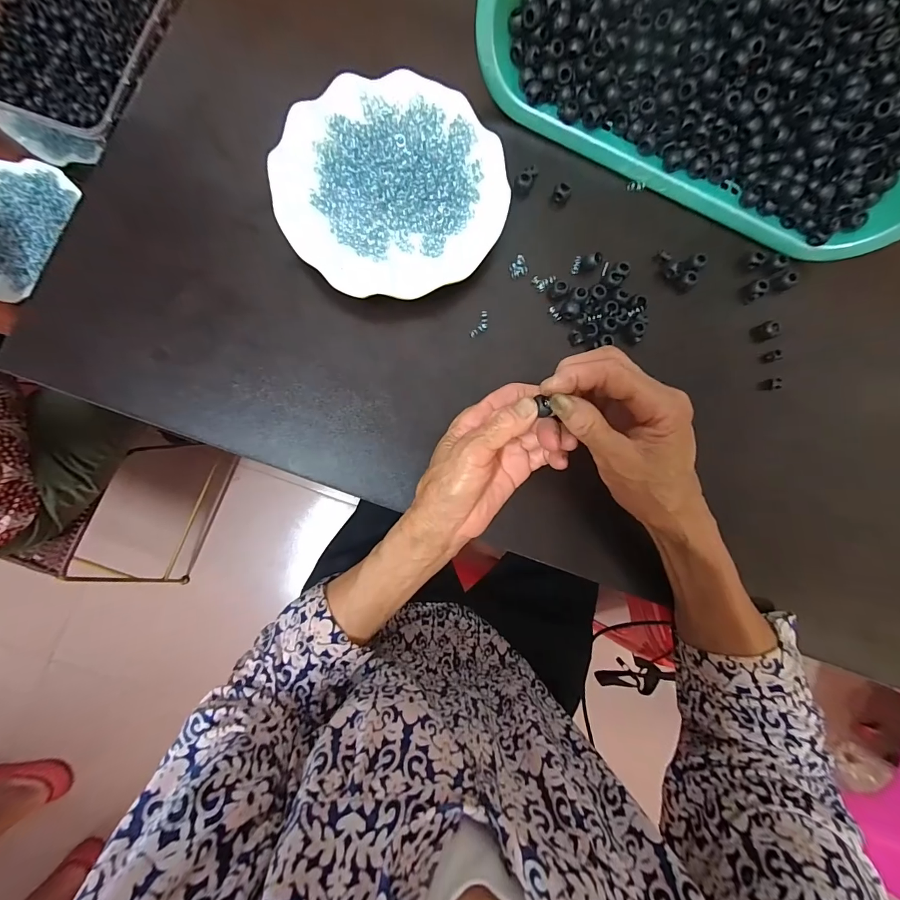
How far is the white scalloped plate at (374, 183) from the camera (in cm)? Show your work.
Edges: (268, 186), (510, 186)
Real span ~ 19.8 cm
Span in the image = 510 - 268 = 242 px
Focal length ~ 380 px
Depth = focal length * real span / span in the image = 380 * 19.8 / 242 = 31.1 cm
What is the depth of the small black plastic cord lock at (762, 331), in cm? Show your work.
Edges: (750, 338), (780, 325)
Real span ~ 2.9 cm
Span in the image = sqrt((780 - 750)**2 + (338 - 325)**2) = 33 px
Depth = focal length * real span / span in the image = 380 * 2.9 / 33 = 33.4 cm
